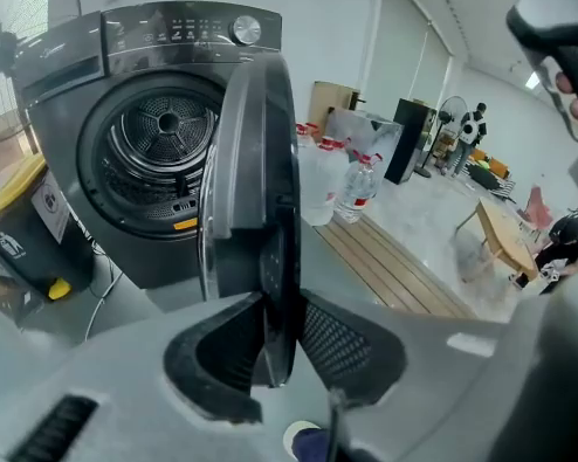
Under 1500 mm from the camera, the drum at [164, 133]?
yep

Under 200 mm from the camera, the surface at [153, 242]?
nope

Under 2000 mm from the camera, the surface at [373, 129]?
yep

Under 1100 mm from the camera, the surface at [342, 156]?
yep

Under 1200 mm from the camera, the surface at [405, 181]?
nope

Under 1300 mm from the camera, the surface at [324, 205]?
yep

